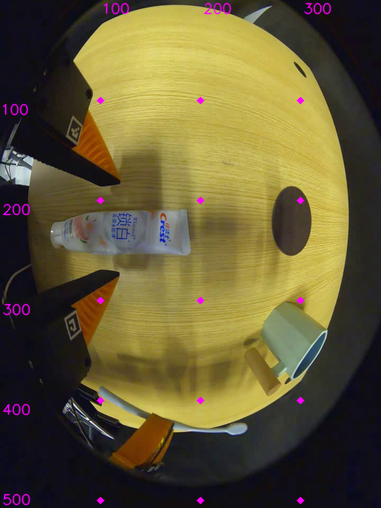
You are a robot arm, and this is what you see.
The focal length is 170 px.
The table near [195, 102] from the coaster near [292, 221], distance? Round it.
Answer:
Straight line: 23 cm.
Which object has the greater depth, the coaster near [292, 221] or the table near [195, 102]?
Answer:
I'd go with the coaster.
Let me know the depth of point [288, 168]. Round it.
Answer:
About 19 cm.
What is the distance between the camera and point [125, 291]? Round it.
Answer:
Depth: 19 cm.
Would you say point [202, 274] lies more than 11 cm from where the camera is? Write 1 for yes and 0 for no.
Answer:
1
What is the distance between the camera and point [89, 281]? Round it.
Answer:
The depth is 11 cm.
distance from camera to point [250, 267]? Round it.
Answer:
I'd say 21 cm.
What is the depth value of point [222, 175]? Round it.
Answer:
It's roughly 18 cm from the lens.
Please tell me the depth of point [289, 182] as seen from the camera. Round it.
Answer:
About 20 cm from the camera.
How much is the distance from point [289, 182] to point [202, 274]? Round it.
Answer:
roughly 20 cm
